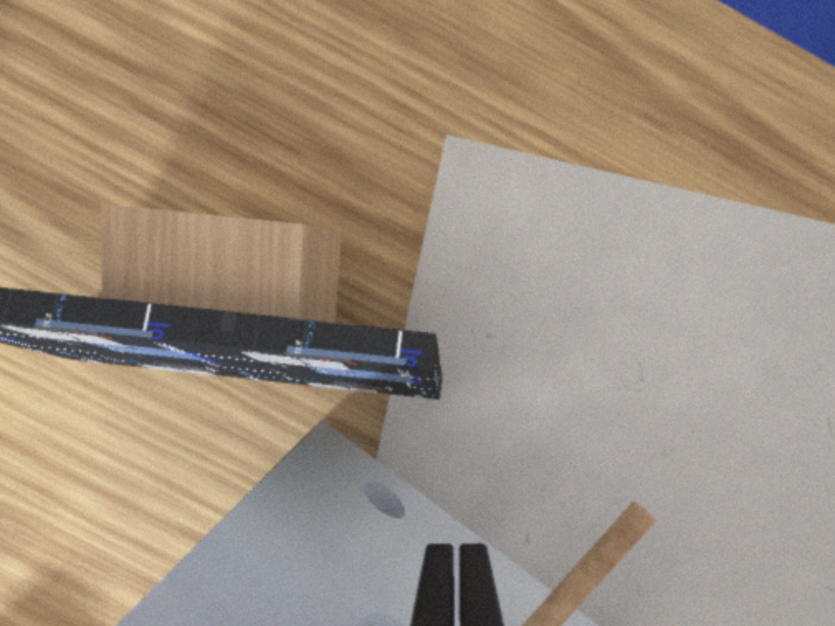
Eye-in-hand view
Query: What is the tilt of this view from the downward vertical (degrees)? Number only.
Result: 7
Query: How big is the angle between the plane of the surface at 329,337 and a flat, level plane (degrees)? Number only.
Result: 19
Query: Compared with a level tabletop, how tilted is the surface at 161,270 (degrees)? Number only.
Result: 0
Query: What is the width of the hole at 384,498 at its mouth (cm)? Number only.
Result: 2.1
